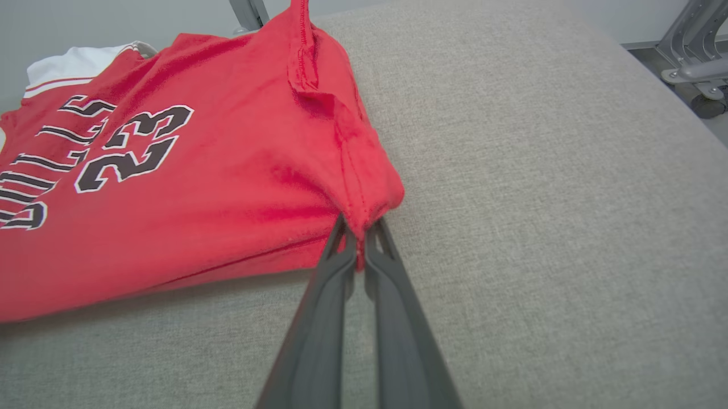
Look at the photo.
The picture puts pixel [521, 38] at a depth of two hundred fifty-six millimetres.
The range from the camera to pixel [671, 302] is one hundred thirty-seven millimetres.
Pixel [495, 103] lies at roughly two hundred thirteen millimetres from the camera.
The distance between the camera and pixel [115, 33] comes out to five hundred fifty millimetres.
In the depth comparison of pixel [526, 123] and pixel [212, 303], the closer one is pixel [212, 303].
From the lens, pixel [484, 80] is about two hundred twenty-seven millimetres away.
